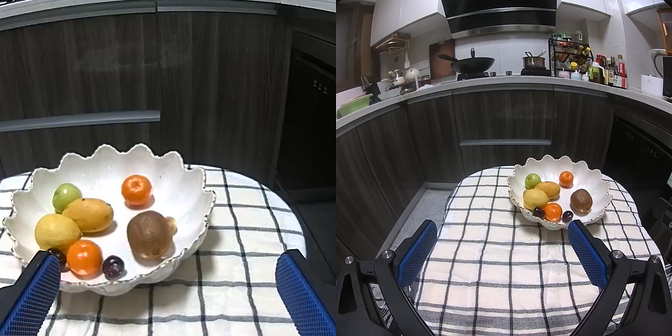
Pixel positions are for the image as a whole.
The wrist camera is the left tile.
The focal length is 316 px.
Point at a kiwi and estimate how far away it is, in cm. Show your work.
Position in the image: (148, 234)
Edge pixels: (142, 261), (156, 212)
Size in pixels = sqrt((156 - 142)**2 + (261 - 212)**2) = 51 px
True size ~ 6.5 cm
Depth = focal length * true size / size in pixels = 316 * 6.5 / 51 = 40.3 cm
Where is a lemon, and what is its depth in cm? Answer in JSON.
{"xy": [56, 232], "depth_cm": 38.0}
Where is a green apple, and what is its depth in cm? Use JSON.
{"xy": [67, 196], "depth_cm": 45.3}
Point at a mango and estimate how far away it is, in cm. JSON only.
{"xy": [89, 215], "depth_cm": 42.3}
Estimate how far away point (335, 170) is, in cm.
67.9
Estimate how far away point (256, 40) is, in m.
0.872
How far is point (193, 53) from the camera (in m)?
0.893
